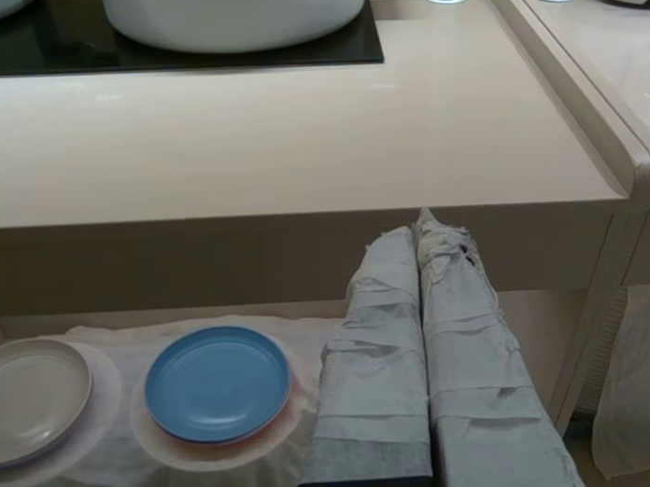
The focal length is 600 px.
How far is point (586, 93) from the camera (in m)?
0.536
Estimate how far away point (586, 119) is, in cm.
52.7
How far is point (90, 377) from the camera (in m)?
0.824
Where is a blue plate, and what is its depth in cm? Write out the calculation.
Pixel: (217, 385)
Endpoints: (146, 385), (289, 385)
Span in the image = 289 - 146 = 143 px
True span ~ 19.3 cm
Distance from the camera = focal length * true span / span in the image = 600 * 19.3 / 143 = 81.0 cm
